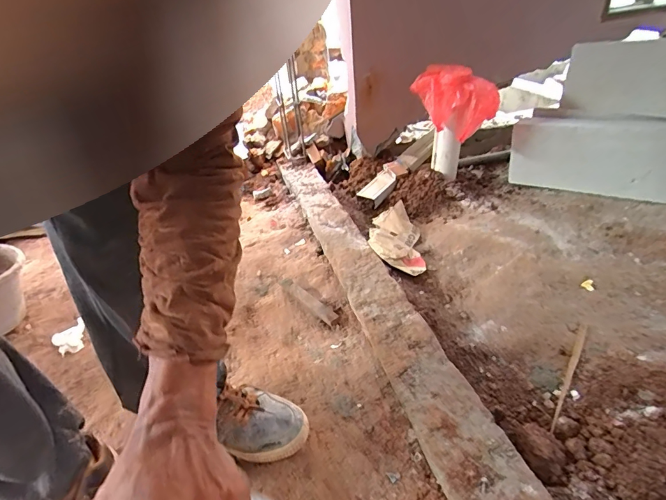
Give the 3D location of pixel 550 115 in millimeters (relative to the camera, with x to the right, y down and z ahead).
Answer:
(723, -449, 1352)

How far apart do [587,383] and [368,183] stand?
3.015 ft

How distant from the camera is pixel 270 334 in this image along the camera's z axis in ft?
2.963

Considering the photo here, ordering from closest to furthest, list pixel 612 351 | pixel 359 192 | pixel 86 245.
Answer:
pixel 86 245, pixel 612 351, pixel 359 192

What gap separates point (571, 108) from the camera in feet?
4.282

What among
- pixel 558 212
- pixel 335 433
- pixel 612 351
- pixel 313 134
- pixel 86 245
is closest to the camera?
pixel 86 245

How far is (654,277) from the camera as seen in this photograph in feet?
3.013

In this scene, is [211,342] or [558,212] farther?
[558,212]

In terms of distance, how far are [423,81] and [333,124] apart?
46.5 cm

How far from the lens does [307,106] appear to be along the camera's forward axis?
5.398 ft

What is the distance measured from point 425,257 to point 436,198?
0.273 metres

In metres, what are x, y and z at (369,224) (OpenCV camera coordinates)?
(0.112, -0.077, 1.242)

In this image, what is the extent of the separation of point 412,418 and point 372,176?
966 millimetres

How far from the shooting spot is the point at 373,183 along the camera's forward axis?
1407 mm

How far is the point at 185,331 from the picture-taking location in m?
0.306

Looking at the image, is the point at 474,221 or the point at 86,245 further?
the point at 474,221

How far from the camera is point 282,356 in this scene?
0.833 m

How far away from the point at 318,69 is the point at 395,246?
1153 mm

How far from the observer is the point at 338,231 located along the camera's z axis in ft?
3.841

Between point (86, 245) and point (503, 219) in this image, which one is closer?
point (86, 245)

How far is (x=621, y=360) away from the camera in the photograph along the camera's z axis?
75.0 centimetres

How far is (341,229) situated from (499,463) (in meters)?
0.724

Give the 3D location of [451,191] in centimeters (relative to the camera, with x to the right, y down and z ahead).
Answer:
(38.7, -19.2, 132.2)
